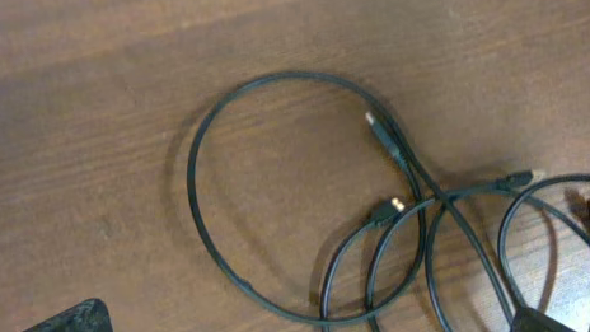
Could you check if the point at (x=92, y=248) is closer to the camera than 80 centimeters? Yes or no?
yes
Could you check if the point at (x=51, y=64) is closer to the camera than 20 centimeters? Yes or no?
no
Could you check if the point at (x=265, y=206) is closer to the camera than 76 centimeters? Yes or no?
yes
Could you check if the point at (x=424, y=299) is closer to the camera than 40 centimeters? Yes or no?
yes
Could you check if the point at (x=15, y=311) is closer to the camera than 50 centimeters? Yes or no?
yes
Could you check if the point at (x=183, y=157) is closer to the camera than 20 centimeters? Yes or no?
no
